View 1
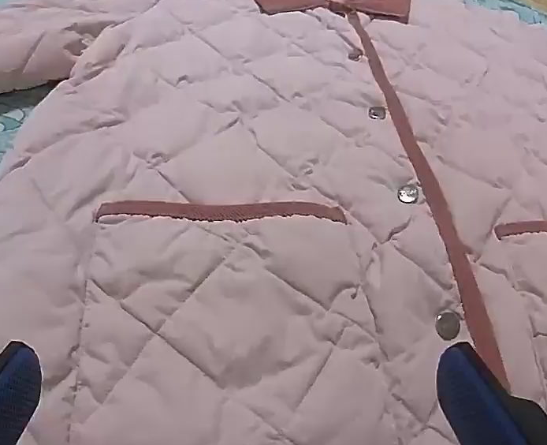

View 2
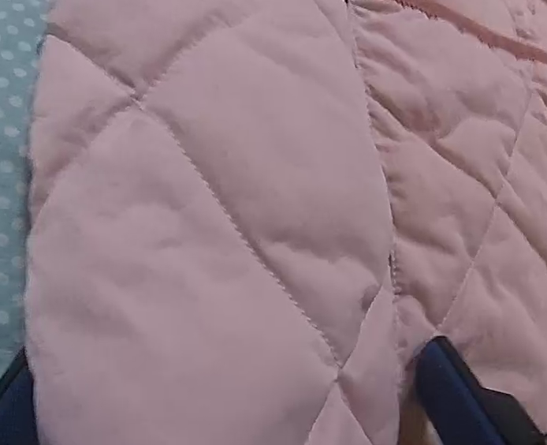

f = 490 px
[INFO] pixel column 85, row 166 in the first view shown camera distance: 296 millimeters
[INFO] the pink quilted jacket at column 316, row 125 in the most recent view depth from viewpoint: 109 millimeters
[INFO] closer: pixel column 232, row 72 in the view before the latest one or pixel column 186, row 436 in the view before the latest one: Pixel column 186, row 436 in the view before the latest one
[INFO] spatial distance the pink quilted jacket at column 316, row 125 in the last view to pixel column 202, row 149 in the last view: 29 millimeters
